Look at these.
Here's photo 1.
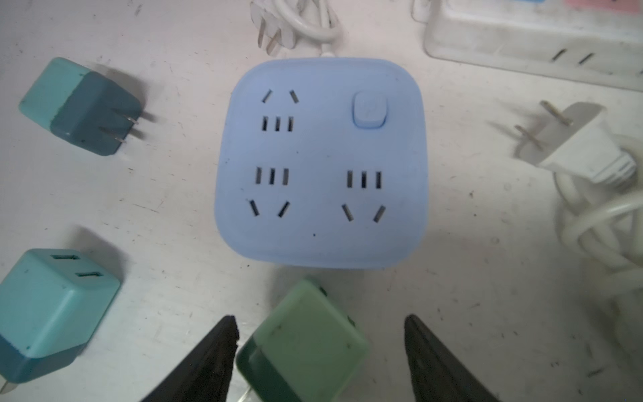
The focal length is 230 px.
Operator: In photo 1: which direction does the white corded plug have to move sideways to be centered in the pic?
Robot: left
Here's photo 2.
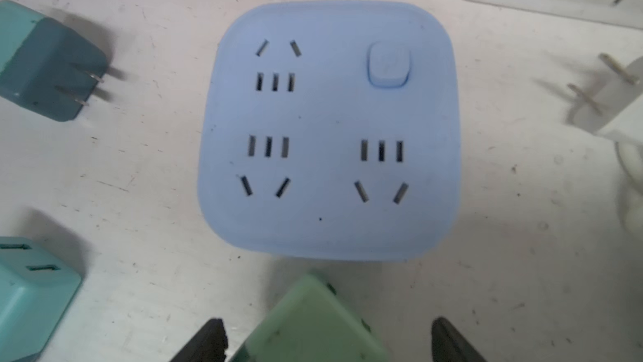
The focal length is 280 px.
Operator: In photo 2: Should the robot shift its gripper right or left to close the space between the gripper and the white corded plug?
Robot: right
